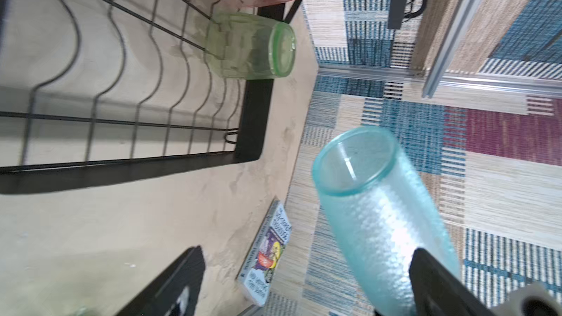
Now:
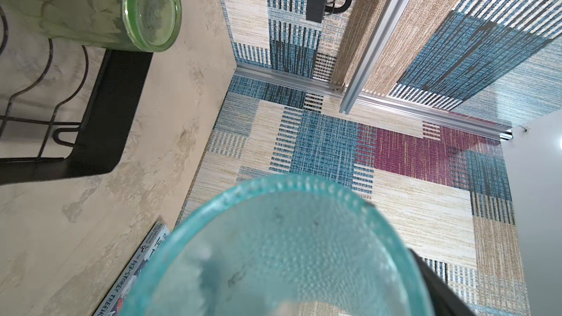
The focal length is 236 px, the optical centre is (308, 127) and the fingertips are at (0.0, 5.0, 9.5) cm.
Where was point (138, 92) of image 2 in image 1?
[269, 104]
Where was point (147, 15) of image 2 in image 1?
[280, 54]
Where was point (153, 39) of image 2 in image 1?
[282, 69]
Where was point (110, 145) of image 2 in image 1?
[256, 141]
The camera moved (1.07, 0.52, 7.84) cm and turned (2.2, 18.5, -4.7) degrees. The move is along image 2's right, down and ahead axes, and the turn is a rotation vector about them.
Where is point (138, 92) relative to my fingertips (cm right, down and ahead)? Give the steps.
In image 1: (269, 104)
Lens distortion: small
Without the rotation = (269, 104) rotated by (-2.2, -18.5, 4.7) degrees = (186, 104)
Disparity in x = 186 − 138 = 48 px
Pixels from centre = 186 − 308 = -122 px
Depth = (focal length × move right − pixels from centre × move ahead) ÷ disparity = (236 × 1.07 − (-122) × 7.84) ÷ 48 = (252.52 − (-956.48)) ÷ 48 = 1209 ÷ 48 = 25.2 cm
Right of the camera ≈ -18.1 cm
Down from the camera ≈ -3.5 cm
From the fingertips = (right, down, depth) − fingertips = (-18.1, -3.5, 25.2) − (0.0, 5.0, 9.5) = (-18.1, -8.5, 15.7) cm
If I closed now, would that point be between the fingertips? no
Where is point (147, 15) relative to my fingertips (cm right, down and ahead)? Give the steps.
In image 1: (280, 54)
Lens distortion: small
Without the rotation = (280, 54) rotated by (-2.2, -18.5, 4.7) degrees = (204, 52)
Disparity in x = 204 − 147 = 57 px
Pixels from centre = 204 − 308 = -104 px
Depth = (focal length × move right − pixels from centre × move ahead) ÷ disparity = (236 × 1.07 − (-104) × 7.84) ÷ 57 = (252.52 − (-815.36)) ÷ 57 = 1067.88 ÷ 57 = 18.7 cm
Right of the camera ≈ -12.7 cm
Down from the camera ≈ -8.4 cm
From the fingertips = (right, down, depth) − fingertips = (-12.7, -8.4, 18.7) − (0.0, 5.0, 9.5) = (-12.7, -13.4, 9.2) cm
If I closed now, would that point be between the fingertips? no
